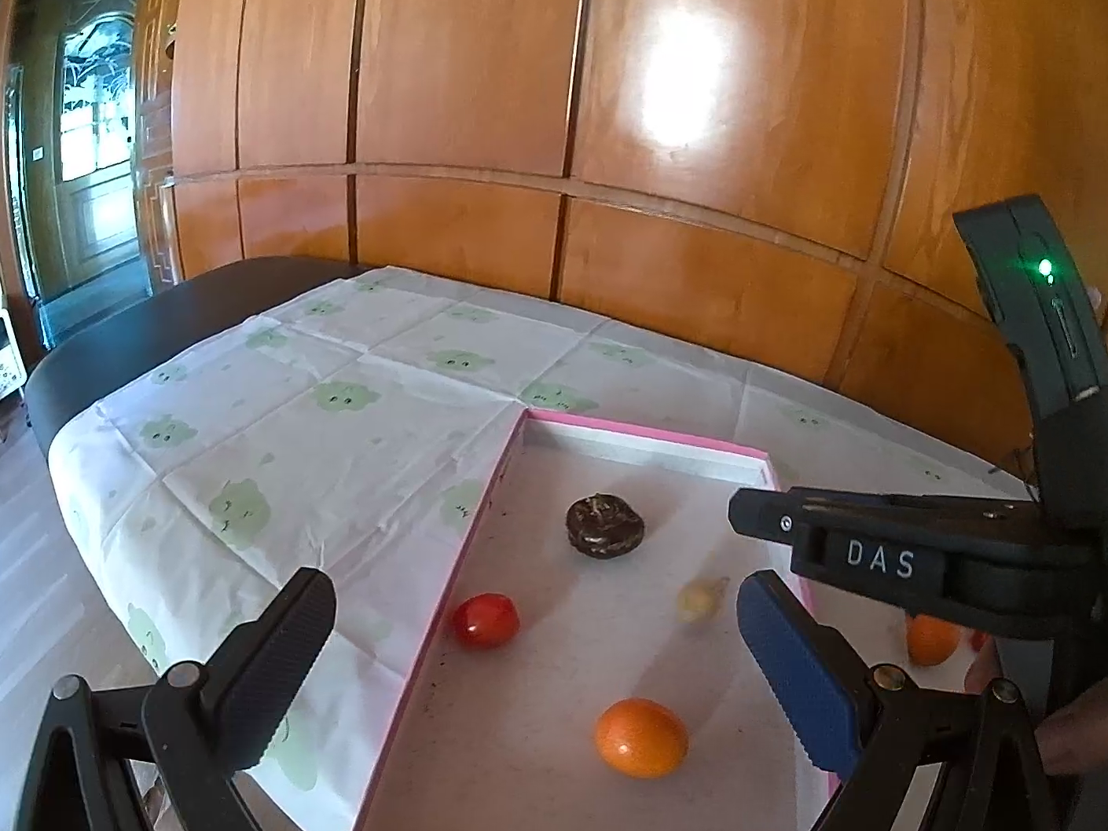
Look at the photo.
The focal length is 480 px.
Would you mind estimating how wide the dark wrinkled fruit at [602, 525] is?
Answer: around 1.7 inches
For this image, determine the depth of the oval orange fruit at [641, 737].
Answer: around 6.2 inches
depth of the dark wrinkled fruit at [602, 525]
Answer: around 10.5 inches
